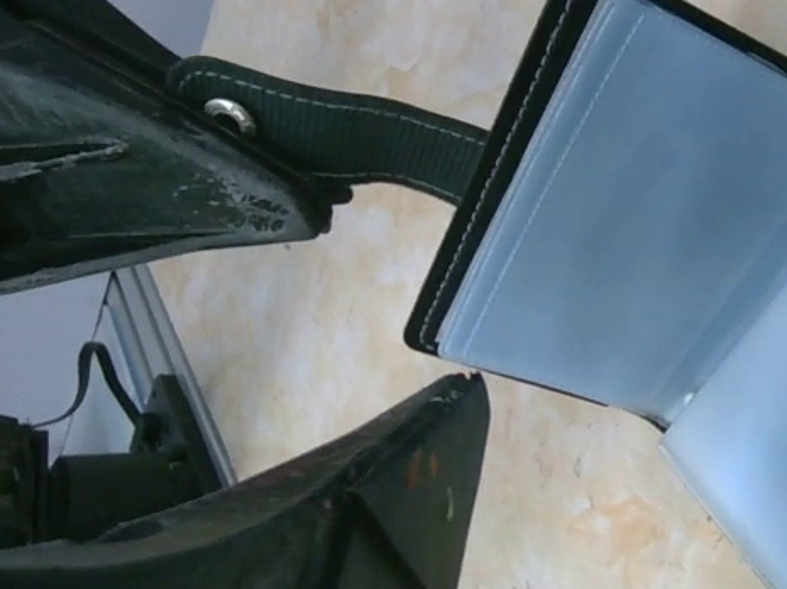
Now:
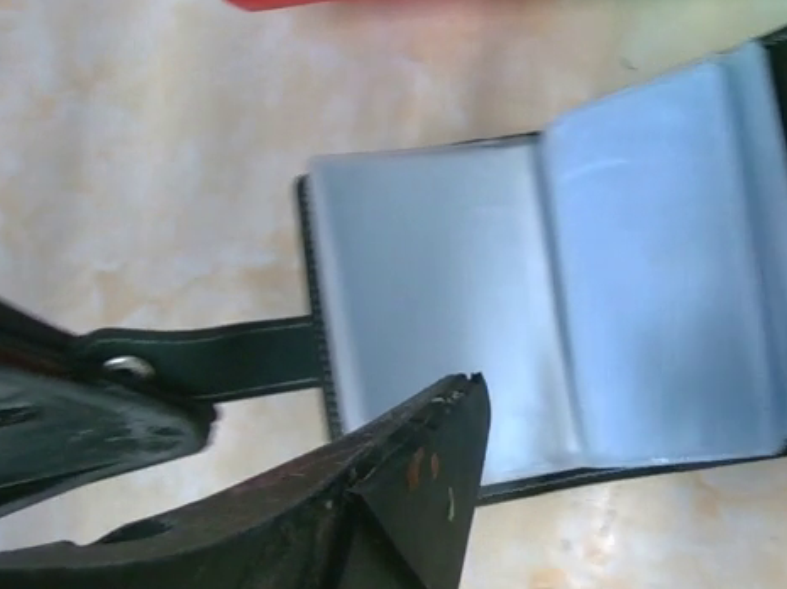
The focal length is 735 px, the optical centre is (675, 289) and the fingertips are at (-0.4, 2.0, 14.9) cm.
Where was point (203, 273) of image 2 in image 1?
[484, 89]
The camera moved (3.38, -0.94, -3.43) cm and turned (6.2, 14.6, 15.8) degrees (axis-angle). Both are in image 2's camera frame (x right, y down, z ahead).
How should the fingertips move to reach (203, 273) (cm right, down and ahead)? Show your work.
Same point in image 1: (484, 89)
Lens distortion: small, but the parallax is too slight for a reliable depth
Estimated depth ≈ 30.0 cm
Right of the camera ≈ -19.5 cm
Down from the camera ≈ -0.7 cm
Offset = (right, down, depth) - fingertips = (-19.5, -0.7, 30.0) - (-0.4, 2.0, 14.9) = (-19.1, -2.7, 15.1) cm
If I closed now, would that point be between the fingertips? no
